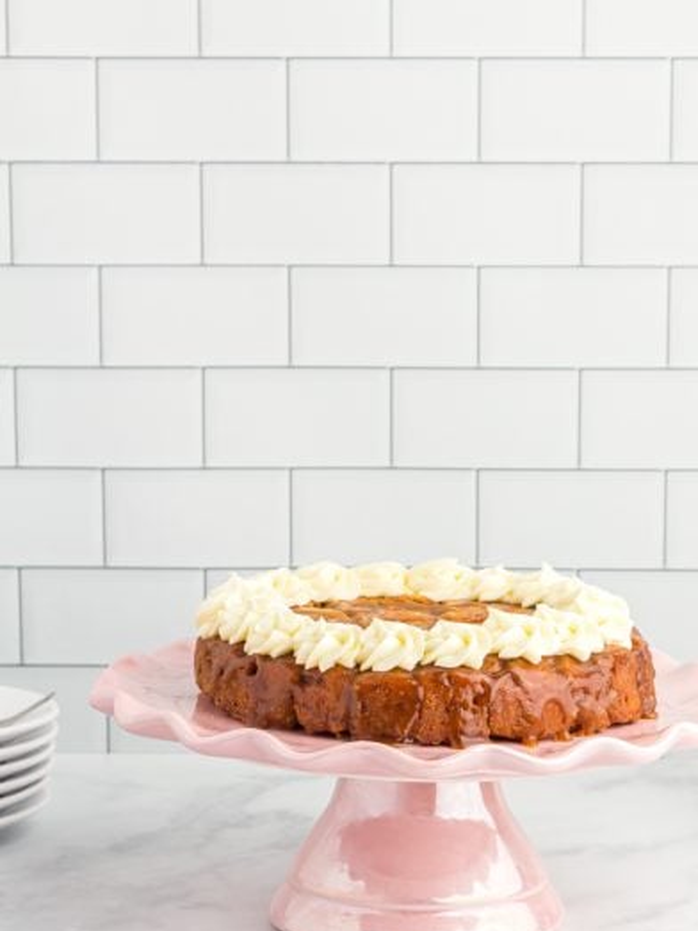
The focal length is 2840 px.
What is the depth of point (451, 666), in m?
1.73
